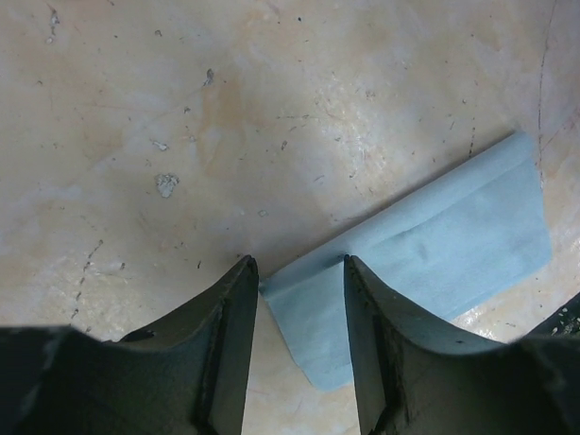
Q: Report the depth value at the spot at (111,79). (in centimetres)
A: 13.3 centimetres
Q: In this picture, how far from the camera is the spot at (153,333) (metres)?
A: 0.075 metres
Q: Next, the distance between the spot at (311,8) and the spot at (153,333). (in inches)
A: 5.1 inches
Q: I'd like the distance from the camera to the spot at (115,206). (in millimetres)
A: 140 millimetres
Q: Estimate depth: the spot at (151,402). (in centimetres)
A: 5.5 centimetres
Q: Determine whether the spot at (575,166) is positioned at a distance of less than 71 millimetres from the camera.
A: No
